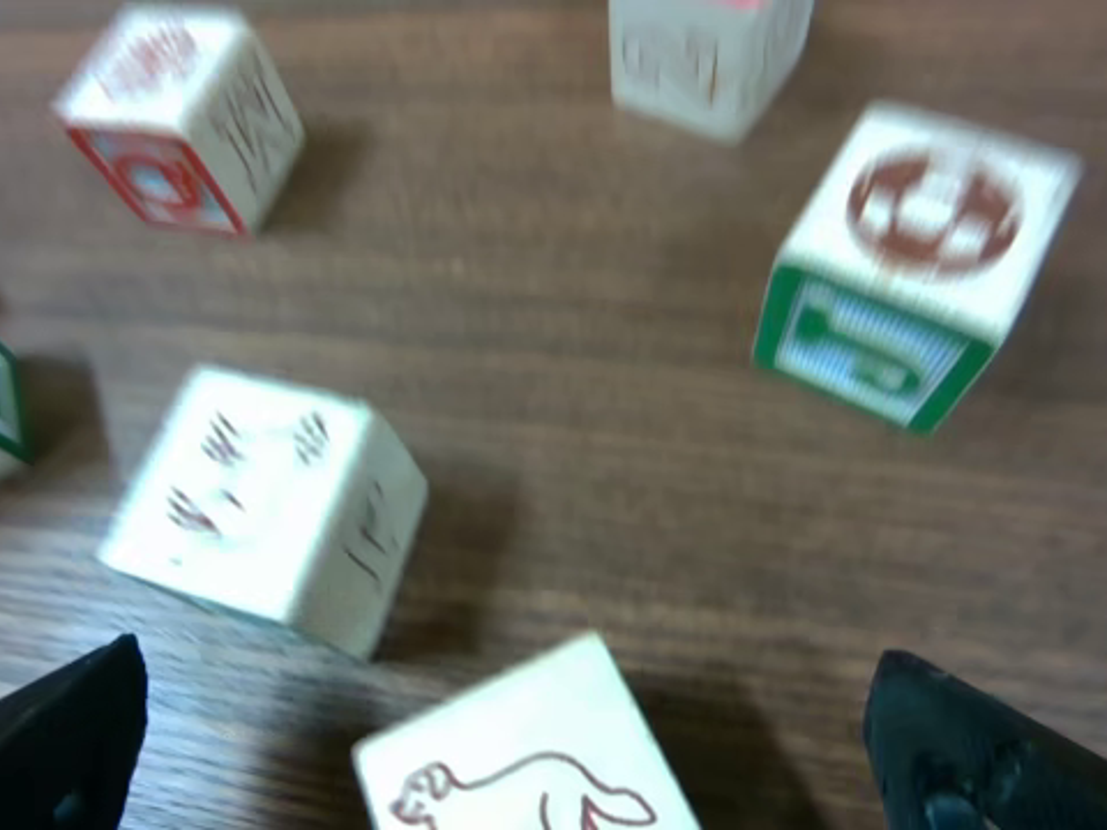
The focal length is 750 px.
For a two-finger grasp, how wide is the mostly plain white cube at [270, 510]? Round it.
4 cm wide.

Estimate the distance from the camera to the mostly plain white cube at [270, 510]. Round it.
Close to 10 cm.

